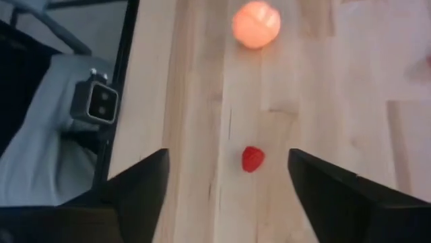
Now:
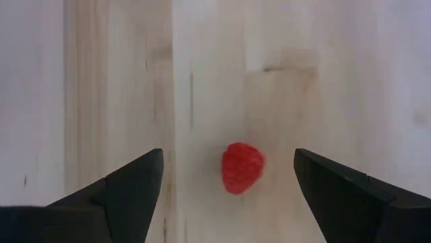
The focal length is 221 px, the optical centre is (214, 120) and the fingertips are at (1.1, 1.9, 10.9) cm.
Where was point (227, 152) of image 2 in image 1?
[245, 150]
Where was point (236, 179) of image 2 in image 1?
[249, 163]
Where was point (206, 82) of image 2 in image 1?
[238, 114]
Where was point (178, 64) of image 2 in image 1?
[224, 104]
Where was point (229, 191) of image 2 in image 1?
[245, 171]
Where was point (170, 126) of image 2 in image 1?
[218, 136]
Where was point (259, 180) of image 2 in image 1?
[261, 166]
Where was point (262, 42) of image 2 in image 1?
[270, 95]
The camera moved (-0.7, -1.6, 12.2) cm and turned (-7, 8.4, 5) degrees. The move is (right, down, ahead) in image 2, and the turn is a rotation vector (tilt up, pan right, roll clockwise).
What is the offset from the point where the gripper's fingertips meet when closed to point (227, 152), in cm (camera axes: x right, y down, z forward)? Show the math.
Match in image 1: (245, 150)
Lens distortion: small
Without the rotation = (245, 150) rotated by (7, -8.4, -5) degrees = (214, 121)
Parallax in y = 121 - 152 = -31 px
Pixels from centre = 121 - 120 = 1 px
Depth = (focal length · move down - pixels from centre · move ahead) / parallax = (221 · (-1.6) - 1 · 12.2) / (-31) = (-353.6 - 12.2) / (-31) = -365.8 / (-31) = 11.8 cm
Right of the camera = (x - centre x) · depth / focal length = (227 - 214) · 11.8 / 221 = 0.7 cm
Down from the camera = (y - centre y) · depth / focal length = (152 - 120) · 11.8 / 221 = 1.7 cm
Offset = (right, down, depth) - fingertips = (0.7, 1.7, 11.8) - (1.1, 1.9, 10.9) = (-0.4, -0.2, 0.9) cm
Between the fingers? maybe
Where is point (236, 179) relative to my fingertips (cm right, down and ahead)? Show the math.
Match in image 1: (249, 163)
Lens distortion: small
Without the rotation = (249, 163) rotated by (7, -8.4, -5) degrees = (218, 133)
Parallax in y = 133 - 179 = -46 px
Pixels from centre = 133 - 120 = 13 px
Depth = (focal length · move down - pixels from centre · move ahead) / parallax = (221 · (-1.6) - 13 · 12.2) / (-46) = (-353.6 - 158.6) / (-46) = -512.2 / (-46) = 11.1 cm
Right of the camera = (x - centre x) · depth / focal length = (236 - 214) · 11.1 / 221 = 1.1 cm
Down from the camera = (y - centre y) · depth / focal length = (179 - 120) · 11.1 / 221 = 3.0 cm
Offset = (right, down, depth) - fingertips = (1.1, 3.0, 11.1) - (1.1, 1.9, 10.9) = (0.0, 1.1, 0.2) cm
Between the fingers? maybe
